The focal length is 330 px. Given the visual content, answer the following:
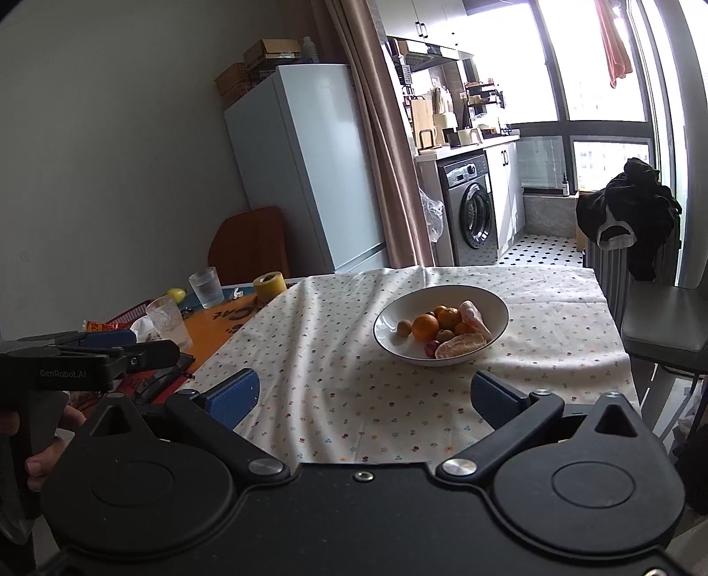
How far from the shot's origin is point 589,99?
6.066 ft

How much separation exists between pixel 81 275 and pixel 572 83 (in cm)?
341.9

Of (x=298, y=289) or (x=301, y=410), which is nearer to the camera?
(x=301, y=410)

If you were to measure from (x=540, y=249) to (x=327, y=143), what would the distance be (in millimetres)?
1972

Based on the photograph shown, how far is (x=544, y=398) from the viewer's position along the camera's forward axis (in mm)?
81

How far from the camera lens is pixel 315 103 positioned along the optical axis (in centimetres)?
115.2

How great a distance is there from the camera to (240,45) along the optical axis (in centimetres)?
131.7

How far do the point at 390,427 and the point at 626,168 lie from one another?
1308mm

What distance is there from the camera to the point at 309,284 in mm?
830

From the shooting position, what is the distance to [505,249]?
2.489 m

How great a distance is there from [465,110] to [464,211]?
1.354m

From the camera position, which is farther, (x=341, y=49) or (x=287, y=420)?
(x=341, y=49)

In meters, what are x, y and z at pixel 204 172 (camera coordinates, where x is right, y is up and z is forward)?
(-0.763, 0.572, 1.382)

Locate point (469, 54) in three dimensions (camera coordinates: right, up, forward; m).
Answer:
(0.890, 2.000, 2.150)

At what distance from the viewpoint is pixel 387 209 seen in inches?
58.57

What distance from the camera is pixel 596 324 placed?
0.419 meters
